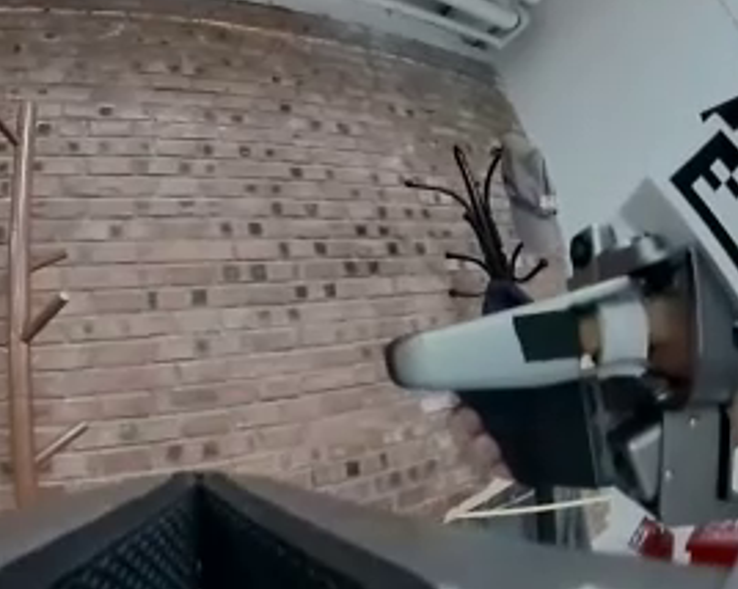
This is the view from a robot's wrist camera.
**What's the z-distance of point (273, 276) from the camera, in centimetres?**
Around 104.6 cm.

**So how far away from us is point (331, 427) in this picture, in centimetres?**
It's roughly 104.3 cm from the lens.

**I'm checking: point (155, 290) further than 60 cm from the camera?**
Yes

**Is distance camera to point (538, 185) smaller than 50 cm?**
No

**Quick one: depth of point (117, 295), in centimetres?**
The depth is 79.2 cm.

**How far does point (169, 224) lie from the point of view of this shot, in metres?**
I'd estimate 0.907 m.

